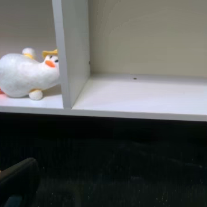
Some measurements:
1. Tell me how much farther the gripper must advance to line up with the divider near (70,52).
about 8.9 inches
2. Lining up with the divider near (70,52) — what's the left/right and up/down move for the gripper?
3.8 inches left, 0.3 inches up
